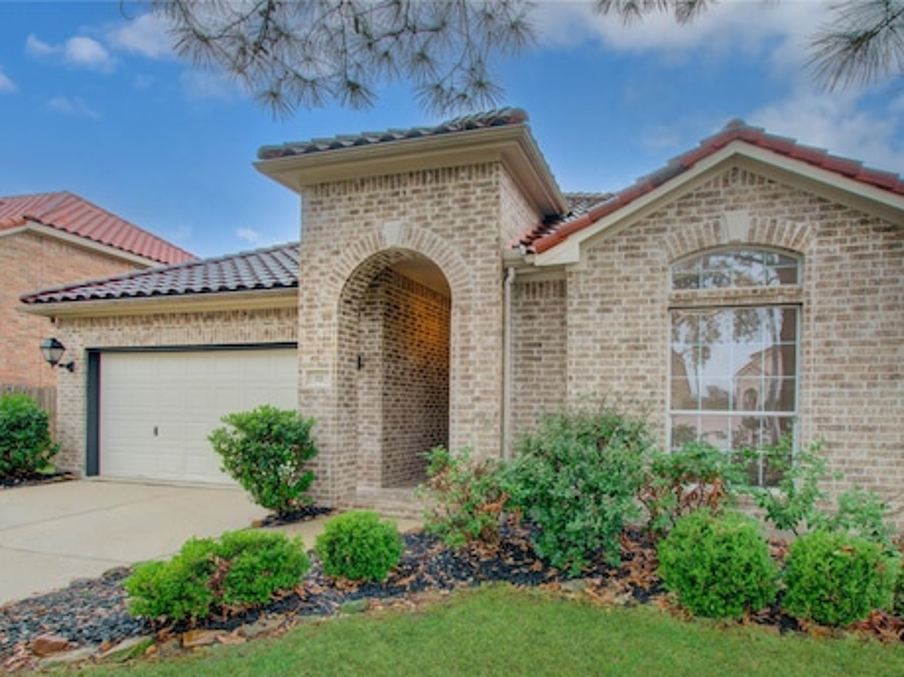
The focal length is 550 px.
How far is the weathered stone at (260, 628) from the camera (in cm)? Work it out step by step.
Endpoints: (240, 633), (286, 621)
Real size ≈ 35.9 cm
Size in the image = √((286 - 240)² + (633 - 621)²) = 48 px
Distance = focal length · real size / size in the image = 550 · 35.9 / 48 = 411.4 cm
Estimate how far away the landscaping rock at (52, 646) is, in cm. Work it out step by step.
Endpoints: (31, 650), (67, 639)
Real size ≈ 25.5 cm
Size in the image = √((67 - 31)² + (650 - 639)²) = 38 px
Distance = focal length · real size / size in the image = 550 · 25.5 / 38 = 369.1 cm
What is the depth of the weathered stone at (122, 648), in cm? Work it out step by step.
Endpoints: (99, 661), (152, 640)
Real size ≈ 39.0 cm
Size in the image = √((152 - 99)² + (661 - 640)²) = 57 px
Distance = focal length · real size / size in the image = 550 · 39.0 / 57 = 376.3 cm
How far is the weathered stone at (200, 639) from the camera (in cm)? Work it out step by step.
Endpoints: (181, 641), (225, 634)
Real size ≈ 31.7 cm
Size in the image = √((225 - 181)² + (641 - 634)²) = 45 px
Distance = focal length · real size / size in the image = 550 · 31.7 / 45 = 387.4 cm
